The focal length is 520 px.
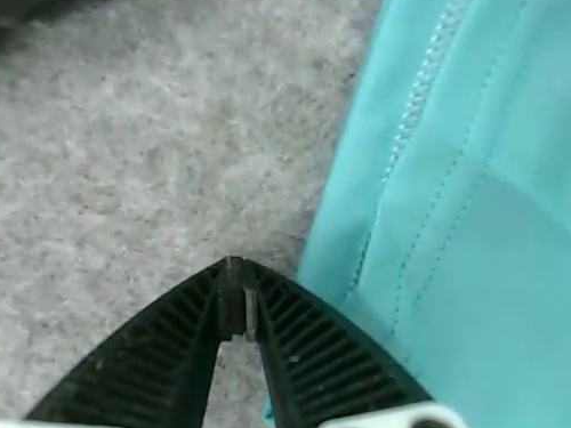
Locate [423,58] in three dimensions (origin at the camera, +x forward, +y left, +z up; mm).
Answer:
(112, -30, 34)

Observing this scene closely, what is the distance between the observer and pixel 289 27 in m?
0.11

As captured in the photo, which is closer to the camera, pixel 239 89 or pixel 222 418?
pixel 239 89

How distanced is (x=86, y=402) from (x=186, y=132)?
0.191 ft

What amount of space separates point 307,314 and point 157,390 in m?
0.03

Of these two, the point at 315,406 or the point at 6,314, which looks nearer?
the point at 315,406

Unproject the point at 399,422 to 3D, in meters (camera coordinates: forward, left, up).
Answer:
(0.077, -0.016, -0.030)

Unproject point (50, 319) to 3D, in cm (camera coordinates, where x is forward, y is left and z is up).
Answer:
(12.5, 5.6, -2.5)

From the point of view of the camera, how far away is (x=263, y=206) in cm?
12.0

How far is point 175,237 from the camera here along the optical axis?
0.12 meters

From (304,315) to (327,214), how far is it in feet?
0.08

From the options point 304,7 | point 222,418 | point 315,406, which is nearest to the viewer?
point 315,406

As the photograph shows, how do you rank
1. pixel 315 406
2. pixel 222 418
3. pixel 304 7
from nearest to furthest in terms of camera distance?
pixel 315 406
pixel 304 7
pixel 222 418

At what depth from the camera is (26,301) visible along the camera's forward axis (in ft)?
0.41

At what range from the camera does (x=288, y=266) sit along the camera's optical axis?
12.4 cm

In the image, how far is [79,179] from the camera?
0.12 meters

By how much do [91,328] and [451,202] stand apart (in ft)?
0.29

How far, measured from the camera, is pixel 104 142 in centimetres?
11.5

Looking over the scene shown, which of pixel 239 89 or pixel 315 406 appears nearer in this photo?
pixel 315 406

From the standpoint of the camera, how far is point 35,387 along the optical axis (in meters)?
0.13

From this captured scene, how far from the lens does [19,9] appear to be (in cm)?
8.9

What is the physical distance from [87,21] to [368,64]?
61mm

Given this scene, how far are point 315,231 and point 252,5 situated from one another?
51 mm
